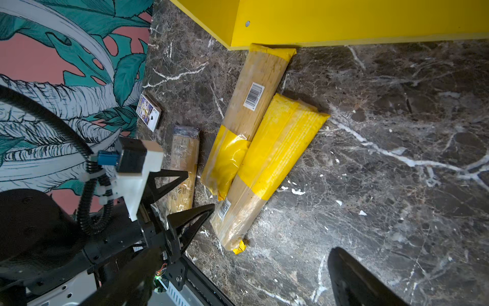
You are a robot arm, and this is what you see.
the half-yellow pasta package at pixel (293,121) lateral position vs fingertips ... right: 7.2 cm
the half-yellow pasta package at pixel (293,121) forward offset from the jaw tips along the gripper's axis ... 18.1 cm
